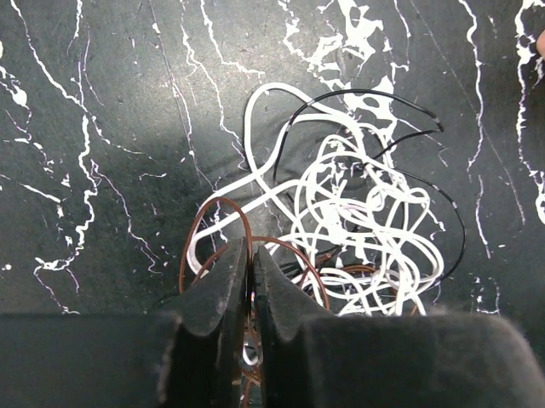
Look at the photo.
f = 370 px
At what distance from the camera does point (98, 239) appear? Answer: about 179 mm
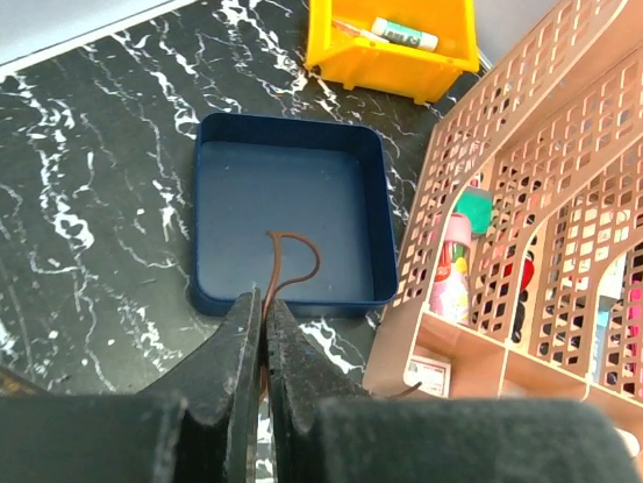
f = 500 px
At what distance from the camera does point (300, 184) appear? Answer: about 531 mm
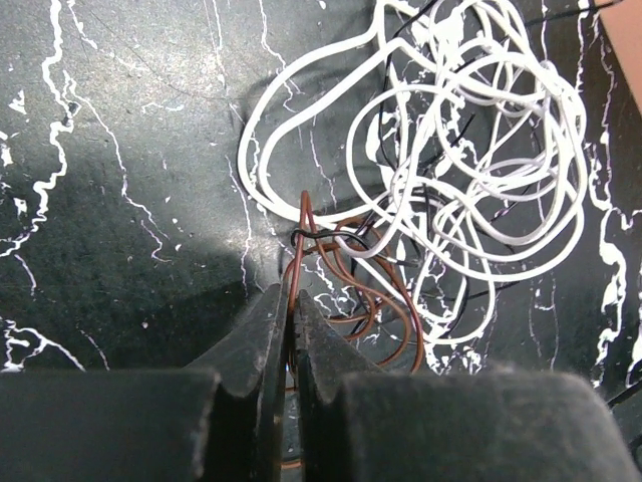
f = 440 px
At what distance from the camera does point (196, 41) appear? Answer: about 140 mm
